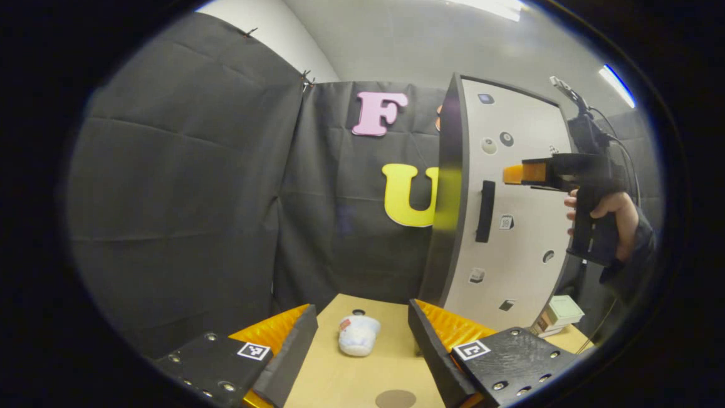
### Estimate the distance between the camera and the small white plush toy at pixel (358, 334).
The small white plush toy at pixel (358, 334) has a depth from the camera of 491 mm.

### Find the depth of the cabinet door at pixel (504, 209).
The distance between the lens and the cabinet door at pixel (504, 209) is 375 mm.

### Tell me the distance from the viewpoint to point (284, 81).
The camera is separated from point (284, 81) by 954 mm.

